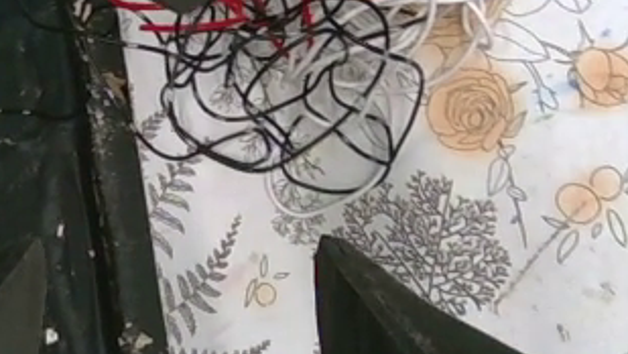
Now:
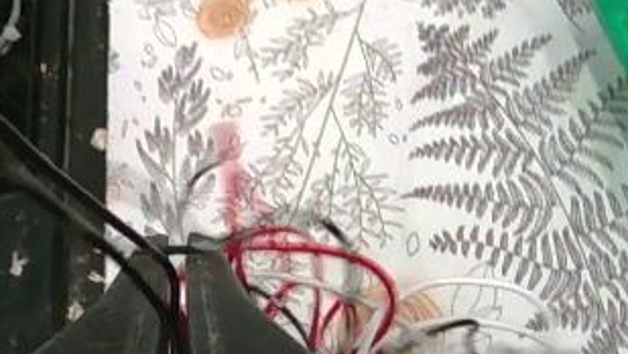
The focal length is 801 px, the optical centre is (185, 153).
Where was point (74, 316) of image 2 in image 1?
[82, 12]
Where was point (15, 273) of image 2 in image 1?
out of view
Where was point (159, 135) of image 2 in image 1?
out of view
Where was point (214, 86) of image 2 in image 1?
out of view
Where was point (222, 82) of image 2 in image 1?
out of view
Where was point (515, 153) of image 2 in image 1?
out of view
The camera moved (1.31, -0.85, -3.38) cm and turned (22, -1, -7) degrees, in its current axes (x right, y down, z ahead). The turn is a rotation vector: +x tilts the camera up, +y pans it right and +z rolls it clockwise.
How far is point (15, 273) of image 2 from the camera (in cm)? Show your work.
Match in image 1: out of view, so can't triangulate
Depth ≈ 36.5 cm
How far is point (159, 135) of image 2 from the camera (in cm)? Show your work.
Match in image 1: out of view, so can't triangulate
Depth ≈ 36.9 cm
